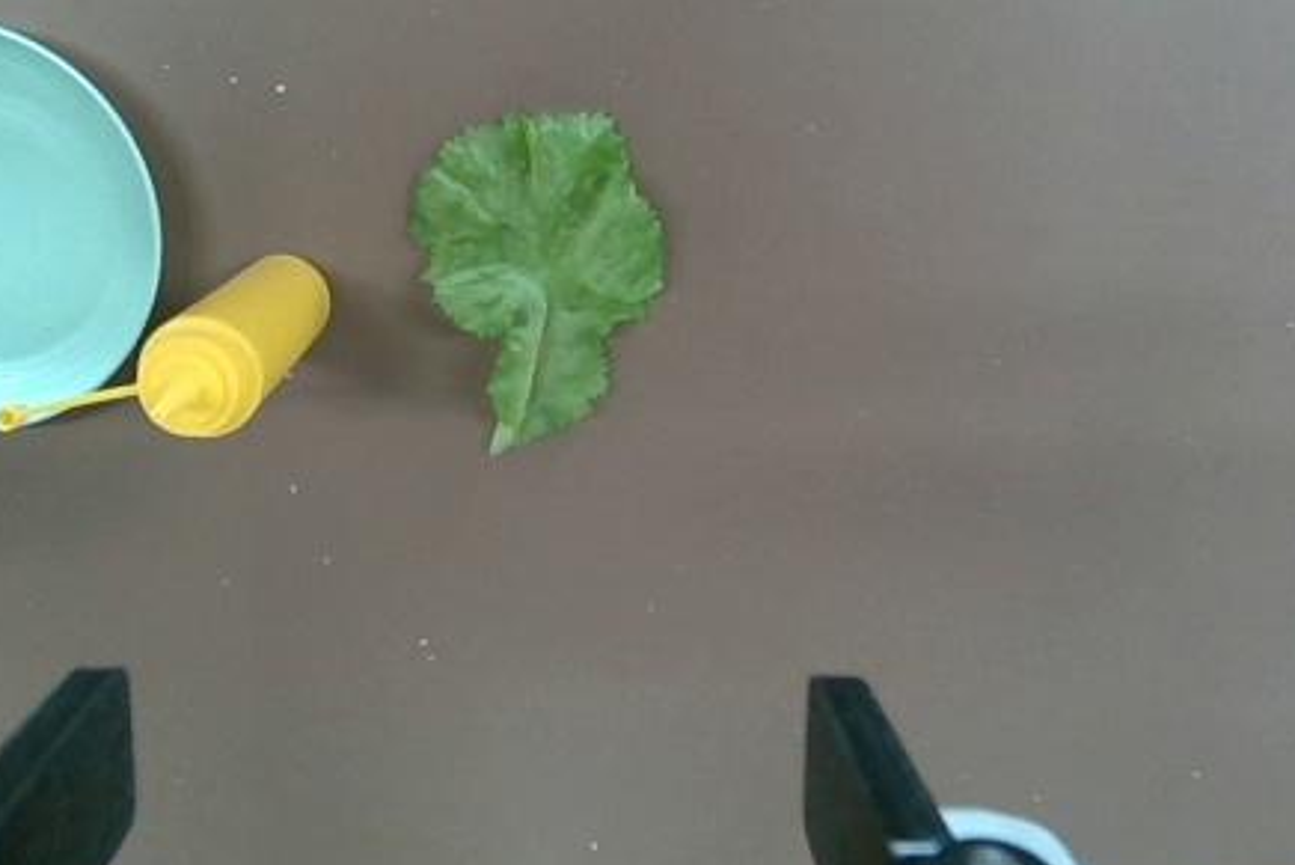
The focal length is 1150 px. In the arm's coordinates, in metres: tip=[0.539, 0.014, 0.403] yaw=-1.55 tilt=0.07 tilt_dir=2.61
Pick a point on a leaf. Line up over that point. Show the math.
Leaf: at (533, 221)
Going straight down, the gripper lands at: (555, 267)
Error right in the image ≈ -0.011 m
Error up in the image ≈ 0.021 m
Image right, in the arm's axes = (cos(yaw), sin(yaw)) = (cos(-1.55), sin(-1.55)) = (0.021, -1.000)
Image up, in the arm's axes = (-sin(yaw), cos(yaw)) = (1.000, 0.021)
Move = error right × image right + error up × image up = -0.011 × (0.021, -1.000) + 0.021 × (1.000, 0.021) = (0.021, 0.011) m
Target = tip + move = (0.539, 0.014) + (0.021, 0.011) = (0.560, 0.025) m
Distance to move = √(0.021² + 0.011²) = 0.024 m
Lined up before the move (within 0.02 m)? 0.024 ≥ 0.02, so no
